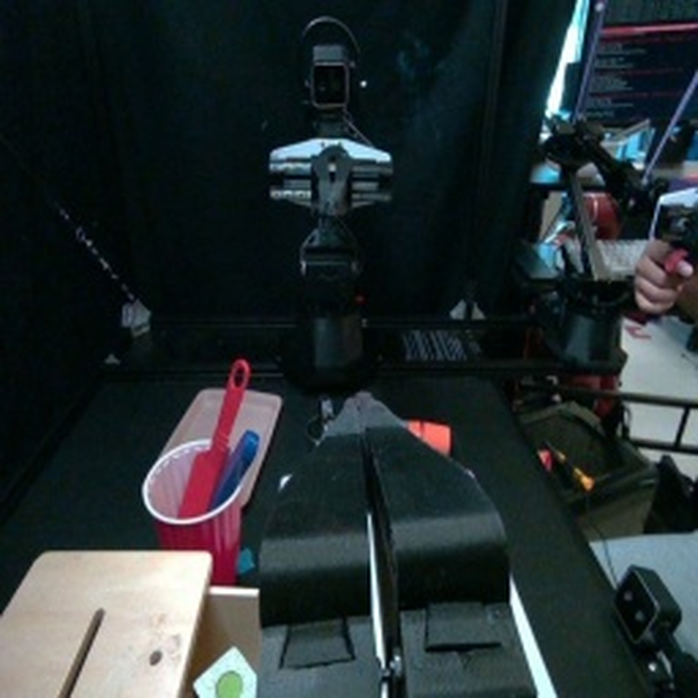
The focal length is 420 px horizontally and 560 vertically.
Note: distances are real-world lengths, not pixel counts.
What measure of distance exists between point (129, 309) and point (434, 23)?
699mm

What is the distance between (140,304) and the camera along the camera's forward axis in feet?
2.78

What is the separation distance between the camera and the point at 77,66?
0.69 metres

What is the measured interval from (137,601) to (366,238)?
641 mm

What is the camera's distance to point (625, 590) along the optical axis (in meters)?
0.39

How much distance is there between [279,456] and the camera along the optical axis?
0.57 m

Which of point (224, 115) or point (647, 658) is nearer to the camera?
point (647, 658)

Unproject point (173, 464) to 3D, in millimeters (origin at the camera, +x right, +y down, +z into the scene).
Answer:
(-181, 83, 430)

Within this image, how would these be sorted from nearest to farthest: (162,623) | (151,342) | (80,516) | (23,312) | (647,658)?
(162,623) → (647,658) → (80,516) → (23,312) → (151,342)

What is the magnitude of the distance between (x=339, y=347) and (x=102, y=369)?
16.03 inches

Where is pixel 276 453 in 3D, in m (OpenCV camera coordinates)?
(-0.099, 0.099, 0.574)

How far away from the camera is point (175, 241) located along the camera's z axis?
2.786 ft

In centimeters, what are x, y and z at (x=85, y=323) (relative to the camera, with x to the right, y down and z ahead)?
(-43.6, -4.2, 68.9)

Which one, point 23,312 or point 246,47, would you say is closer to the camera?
point 23,312

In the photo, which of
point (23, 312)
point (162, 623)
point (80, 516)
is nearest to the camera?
point (162, 623)

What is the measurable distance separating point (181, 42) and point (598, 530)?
1.01m

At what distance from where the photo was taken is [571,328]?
735 millimetres

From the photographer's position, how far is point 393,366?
2.369 feet

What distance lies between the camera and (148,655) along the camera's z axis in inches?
11.12

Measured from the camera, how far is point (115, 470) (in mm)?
549

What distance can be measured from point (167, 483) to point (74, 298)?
1.263 feet

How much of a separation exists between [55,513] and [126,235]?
0.46 meters

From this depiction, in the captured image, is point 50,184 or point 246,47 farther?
point 246,47
